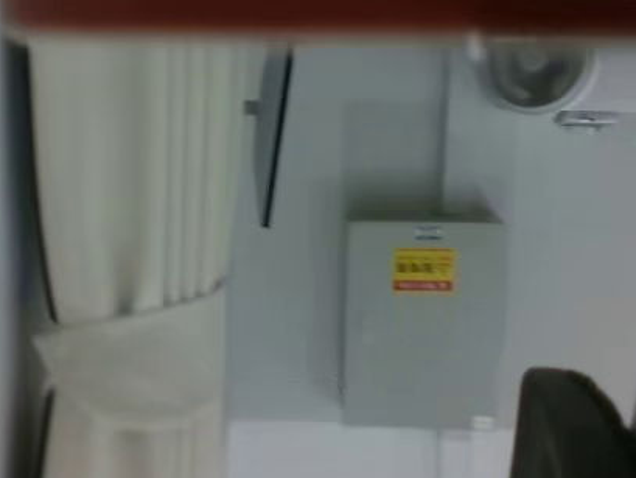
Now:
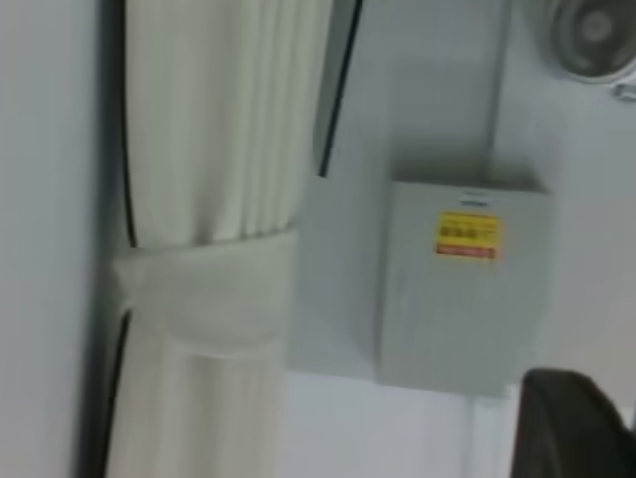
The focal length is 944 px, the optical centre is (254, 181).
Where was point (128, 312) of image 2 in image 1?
[51, 389]
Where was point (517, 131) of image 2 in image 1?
[465, 163]
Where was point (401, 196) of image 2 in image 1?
[356, 236]
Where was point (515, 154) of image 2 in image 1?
[465, 187]
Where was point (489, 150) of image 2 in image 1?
[439, 184]
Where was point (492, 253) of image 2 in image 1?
[449, 285]
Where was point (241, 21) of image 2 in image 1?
[148, 88]
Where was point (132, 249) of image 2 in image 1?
[53, 325]
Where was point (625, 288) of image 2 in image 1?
[582, 313]
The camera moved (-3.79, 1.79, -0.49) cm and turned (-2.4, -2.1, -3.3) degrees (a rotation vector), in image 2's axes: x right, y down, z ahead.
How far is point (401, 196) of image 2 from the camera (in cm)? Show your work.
In image 1: (356, 236)
Lens distortion: small
With the camera's turn undone = (356, 236) rotated by (2.4, 2.1, 3.3) degrees = (389, 203)
Disparity in x = 389 - 401 = -12 px
Pixels from centre = 389 - 254 = 135 px
Depth = (focal length * move right - pixels from centre * move ahead) / disparity = (944 * (-3.79) - 135 * (-0.49)) / (-12) = (-3577.76 - (-66.15)) / (-12) = -3511.61 / (-12) = 292.6 cm
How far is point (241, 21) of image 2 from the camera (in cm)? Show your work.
In image 1: (148, 88)
Lens distortion: small
With the camera's turn undone = (148, 88) rotated by (2.4, 2.1, 3.3) degrees = (189, 43)
Disparity in x = 189 - 241 = -52 px
Pixels from centre = 189 - 254 = -65 px
Depth = (focal length * move right - pixels from centre * move ahead) / disparity = (944 * (-3.79) - (-65) * (-0.49)) / (-52) = (-3577.76 - 31.85) / (-52) = -3609.61 / (-52) = 69.4 cm
